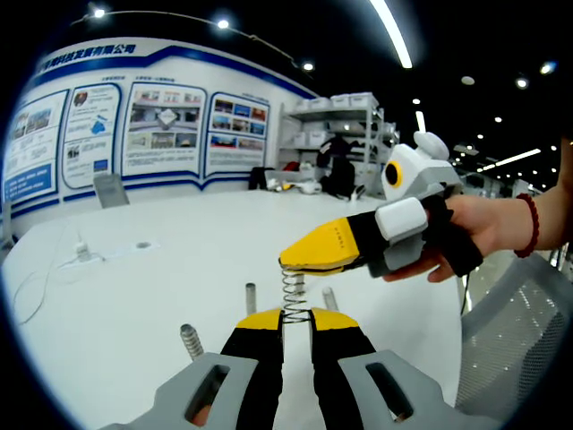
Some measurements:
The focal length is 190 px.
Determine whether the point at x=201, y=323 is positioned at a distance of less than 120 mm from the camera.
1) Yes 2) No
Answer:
2)
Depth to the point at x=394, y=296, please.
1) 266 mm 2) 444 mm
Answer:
1)
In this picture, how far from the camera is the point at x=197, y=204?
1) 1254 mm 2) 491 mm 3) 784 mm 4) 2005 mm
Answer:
3)
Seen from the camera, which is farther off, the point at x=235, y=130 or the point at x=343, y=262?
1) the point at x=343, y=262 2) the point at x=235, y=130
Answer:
2)
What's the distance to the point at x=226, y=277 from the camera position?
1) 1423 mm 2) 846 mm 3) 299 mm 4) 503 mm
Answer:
3)
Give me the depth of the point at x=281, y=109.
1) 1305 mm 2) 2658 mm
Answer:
2)
